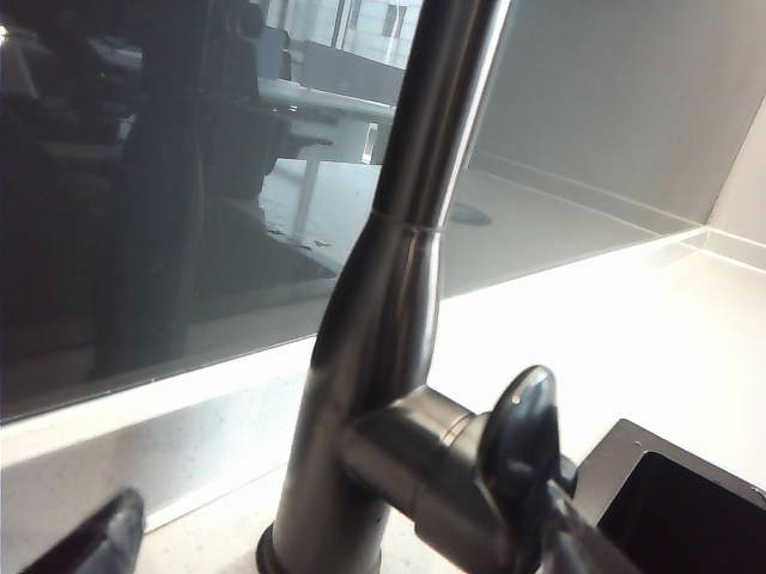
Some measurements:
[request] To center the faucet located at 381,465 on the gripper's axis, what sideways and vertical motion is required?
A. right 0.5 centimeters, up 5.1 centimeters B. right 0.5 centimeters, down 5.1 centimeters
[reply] B
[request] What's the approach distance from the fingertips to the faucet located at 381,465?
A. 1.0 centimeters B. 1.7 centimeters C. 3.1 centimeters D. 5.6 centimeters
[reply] D
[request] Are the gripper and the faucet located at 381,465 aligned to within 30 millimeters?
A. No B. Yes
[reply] A
